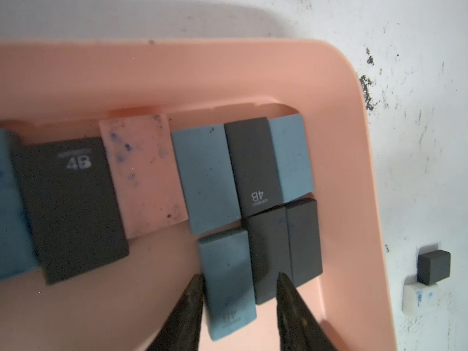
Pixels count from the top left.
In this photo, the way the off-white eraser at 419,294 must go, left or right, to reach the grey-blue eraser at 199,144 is left.
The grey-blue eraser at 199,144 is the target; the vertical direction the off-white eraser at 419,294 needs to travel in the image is up.
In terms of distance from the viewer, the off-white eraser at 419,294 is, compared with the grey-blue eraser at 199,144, farther.
